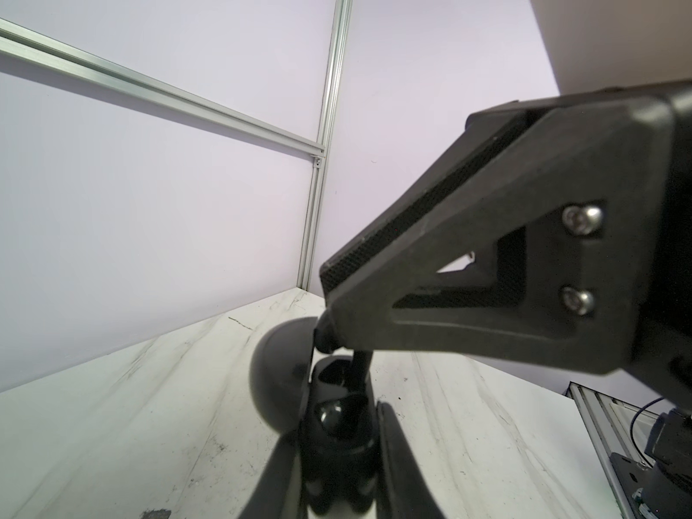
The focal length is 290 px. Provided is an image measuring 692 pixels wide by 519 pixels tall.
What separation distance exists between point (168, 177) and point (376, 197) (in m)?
0.502

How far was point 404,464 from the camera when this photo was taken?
6.4cm

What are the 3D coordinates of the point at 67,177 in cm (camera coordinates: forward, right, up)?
(38.3, -37.0, 10.2)

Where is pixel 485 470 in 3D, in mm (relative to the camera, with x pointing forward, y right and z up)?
(395, 186, -264)

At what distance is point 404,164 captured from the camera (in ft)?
2.518

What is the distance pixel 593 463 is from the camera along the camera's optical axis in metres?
0.446

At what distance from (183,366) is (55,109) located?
36.6 cm

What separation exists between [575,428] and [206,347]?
2.194 ft

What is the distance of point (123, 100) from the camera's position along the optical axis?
0.412 metres

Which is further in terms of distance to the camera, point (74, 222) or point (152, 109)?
point (152, 109)

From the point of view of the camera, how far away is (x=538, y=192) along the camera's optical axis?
0.066 metres

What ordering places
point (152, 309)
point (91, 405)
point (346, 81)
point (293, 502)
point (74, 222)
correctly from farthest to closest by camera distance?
point (346, 81) → point (152, 309) → point (74, 222) → point (91, 405) → point (293, 502)

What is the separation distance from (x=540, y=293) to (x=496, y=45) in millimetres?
767

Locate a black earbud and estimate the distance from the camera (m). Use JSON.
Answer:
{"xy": [360, 365], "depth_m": 0.091}

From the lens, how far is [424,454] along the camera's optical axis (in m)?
0.400

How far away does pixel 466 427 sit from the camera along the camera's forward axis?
0.466 meters

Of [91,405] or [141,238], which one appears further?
[141,238]

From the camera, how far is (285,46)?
2.111 ft
